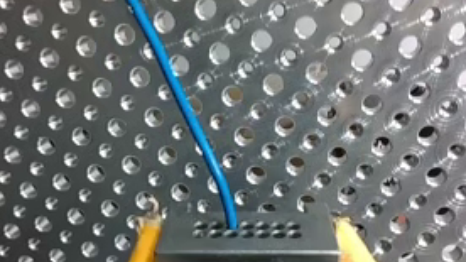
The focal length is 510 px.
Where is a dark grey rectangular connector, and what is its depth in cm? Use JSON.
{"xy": [274, 254], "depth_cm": 11.1}
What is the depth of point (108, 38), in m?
0.236
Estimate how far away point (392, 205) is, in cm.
24.0
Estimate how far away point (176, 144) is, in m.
0.247
